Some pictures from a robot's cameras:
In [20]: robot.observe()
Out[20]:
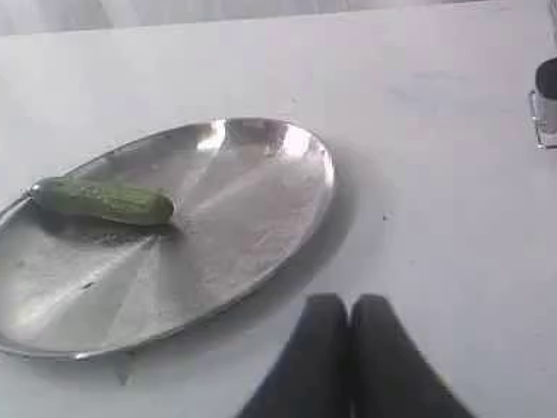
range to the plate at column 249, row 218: 51.6 cm
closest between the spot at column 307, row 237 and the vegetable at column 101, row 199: the spot at column 307, row 237
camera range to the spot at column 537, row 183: 47.4 cm
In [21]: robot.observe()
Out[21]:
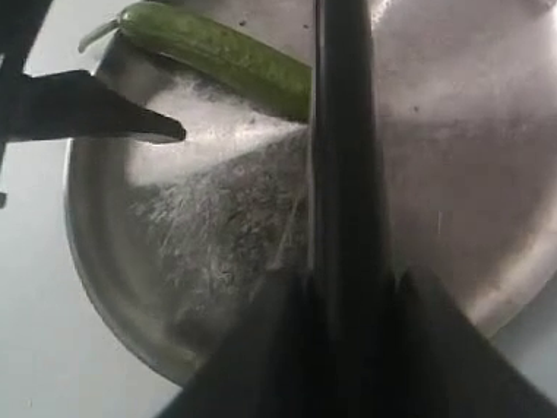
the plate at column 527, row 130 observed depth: 31.3 cm
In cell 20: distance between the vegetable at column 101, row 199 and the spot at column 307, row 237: 17.7 cm
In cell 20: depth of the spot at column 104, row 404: 40.9 cm
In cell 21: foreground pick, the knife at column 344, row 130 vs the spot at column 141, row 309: the knife at column 344, row 130
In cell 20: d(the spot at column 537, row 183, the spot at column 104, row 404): 30.0 cm
